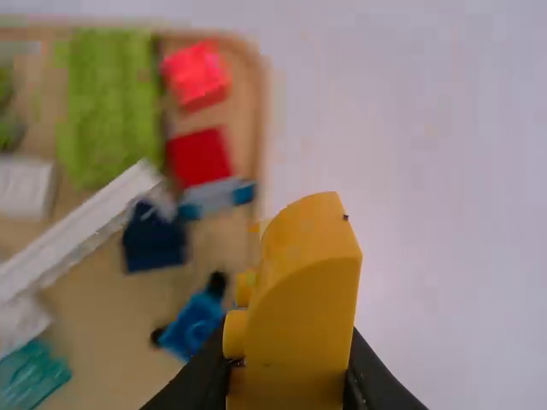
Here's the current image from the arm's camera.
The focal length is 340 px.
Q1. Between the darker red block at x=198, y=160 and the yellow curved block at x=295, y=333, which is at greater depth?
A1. the darker red block

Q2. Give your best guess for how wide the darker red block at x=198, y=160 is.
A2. 0.033 meters

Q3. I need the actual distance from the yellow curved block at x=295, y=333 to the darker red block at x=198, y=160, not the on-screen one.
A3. 0.142 meters

